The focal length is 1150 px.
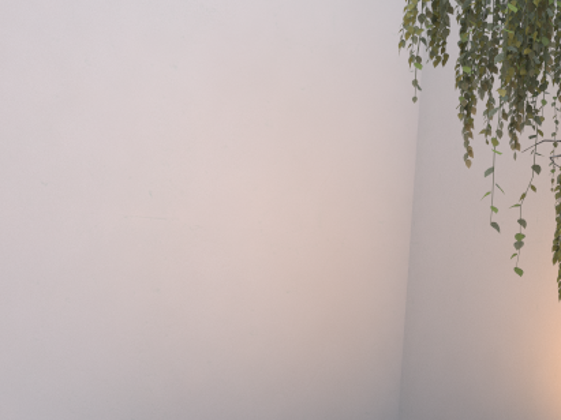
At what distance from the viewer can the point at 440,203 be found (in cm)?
530

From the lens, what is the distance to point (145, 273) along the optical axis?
4679 millimetres

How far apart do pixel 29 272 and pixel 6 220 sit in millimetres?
201

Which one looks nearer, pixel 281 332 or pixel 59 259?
pixel 59 259

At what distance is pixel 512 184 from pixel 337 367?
3.68 feet

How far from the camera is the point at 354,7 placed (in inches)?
208

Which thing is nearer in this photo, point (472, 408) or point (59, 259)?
point (59, 259)

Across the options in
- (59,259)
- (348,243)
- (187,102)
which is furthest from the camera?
(348,243)

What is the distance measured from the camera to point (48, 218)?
4.48 m

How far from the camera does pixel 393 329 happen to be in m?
5.38

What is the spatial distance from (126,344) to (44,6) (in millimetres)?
1274

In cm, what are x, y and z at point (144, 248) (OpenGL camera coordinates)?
(-50, -15, -468)

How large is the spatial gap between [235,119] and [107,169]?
594 mm

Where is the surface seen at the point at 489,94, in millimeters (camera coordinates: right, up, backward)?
(593, 338, -3327)

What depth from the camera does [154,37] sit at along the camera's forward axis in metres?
4.73

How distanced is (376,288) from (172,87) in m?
1.31

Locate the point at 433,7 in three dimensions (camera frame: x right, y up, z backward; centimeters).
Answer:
(40, 55, -313)

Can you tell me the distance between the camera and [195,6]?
15.9 feet

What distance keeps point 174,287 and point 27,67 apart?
979 mm

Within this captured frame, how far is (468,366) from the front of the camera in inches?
198

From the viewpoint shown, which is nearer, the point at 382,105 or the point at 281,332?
the point at 281,332

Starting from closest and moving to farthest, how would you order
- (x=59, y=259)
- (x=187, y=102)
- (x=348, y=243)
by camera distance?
(x=59, y=259)
(x=187, y=102)
(x=348, y=243)

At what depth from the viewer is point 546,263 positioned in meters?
4.71
